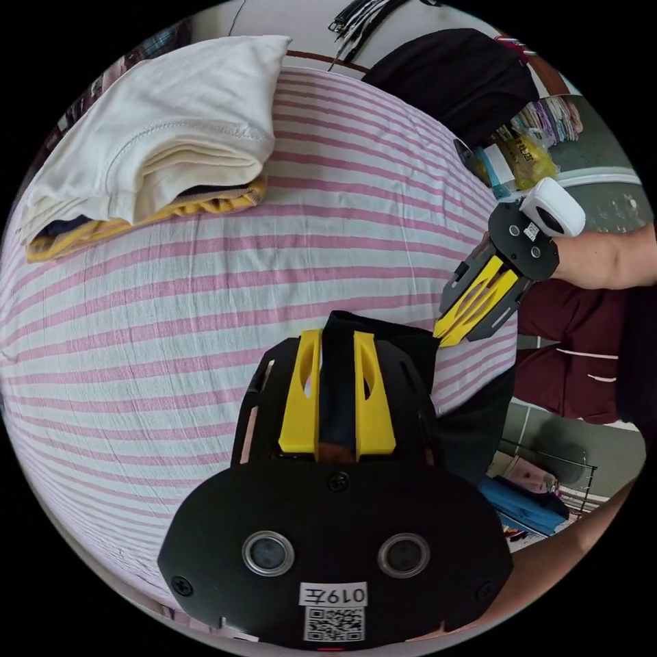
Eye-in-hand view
[request] how far away is the spot at pixel [452, 400] from the spot at pixel [256, 215]
I need it in millimetres.
[reply] 499
[request] At what distance from the camera does the spot at pixel [188, 349] appear, in millimetres?
[reply] 183
[request] Give me the depth of the spot at pixel [248, 250]. I need it in millimetres.
[reply] 199
